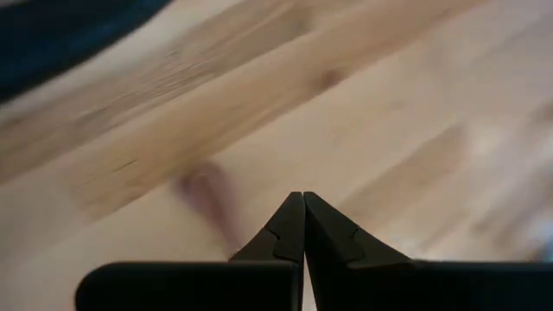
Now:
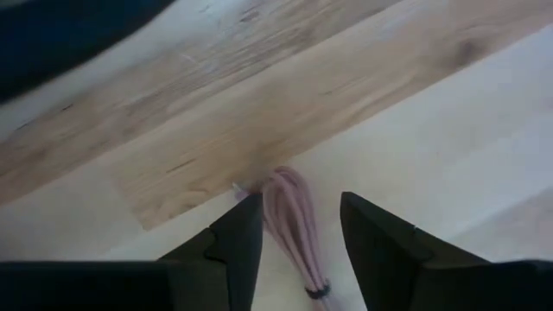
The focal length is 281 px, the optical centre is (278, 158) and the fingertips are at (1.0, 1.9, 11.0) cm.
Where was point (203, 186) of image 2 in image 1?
[142, 182]
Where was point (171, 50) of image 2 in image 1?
[114, 76]
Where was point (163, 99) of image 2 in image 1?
[106, 114]
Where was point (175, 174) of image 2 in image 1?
[120, 173]
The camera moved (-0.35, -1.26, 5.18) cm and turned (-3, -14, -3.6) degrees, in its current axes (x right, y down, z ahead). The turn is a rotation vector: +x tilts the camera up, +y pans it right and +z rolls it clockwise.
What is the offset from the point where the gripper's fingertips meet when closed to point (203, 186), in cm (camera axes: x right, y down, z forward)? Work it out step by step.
In image 1: (142, 182)
Lens distortion: small
Corrected for the turn = (142, 182) rotated by (3, 14, 3.6) degrees = (219, 160)
Shift in y = 160 − 186 = -26 px
Pixels from centre = 160 − 158 = 2 px
Depth = (focal length × move down − pixels from centre × move ahead) / shift = (281 × (-1.26) − 2 × 5.18) / (-26) = (-354.06 − 10.36) / (-26) = -364.42 / (-26) = 14.0 cm
Right of the camera = (x − centre x) × depth / focal length = (203 − 278) × 14.0 / 281 = -3.7 cm
Down from the camera = (y − centre y) × depth / focal length = (186 − 158) × 14.0 / 281 = 1.4 cm
From the fingertips = (right, down, depth) − fingertips = (-3.7, 1.4, 14.0) − (1.0, 1.9, 11.0) = (-4.7, -0.5, 3.0) cm
Would closing now pinch that exact spot? no
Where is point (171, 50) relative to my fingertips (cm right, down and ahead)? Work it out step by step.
In image 1: (114, 76)
Lens distortion: small, but there's too little parallax to triangulate reliably
Estimated depth ≈ 12.3 cm
Right of the camera = (x − centre x) × depth / focal length = (171 − 278) × 12.3 / 281 = -4.7 cm
Down from the camera = (y − centre y) × depth / focal length = (50 − 158) × 12.3 / 281 = -4.7 cm
From the fingertips = (right, down, depth) − fingertips = (-4.7, -4.7, 12.3) − (1.0, 1.9, 11.0) = (-5.7, -6.6, 1.3) cm
Would closing now pinch that exact spot? no
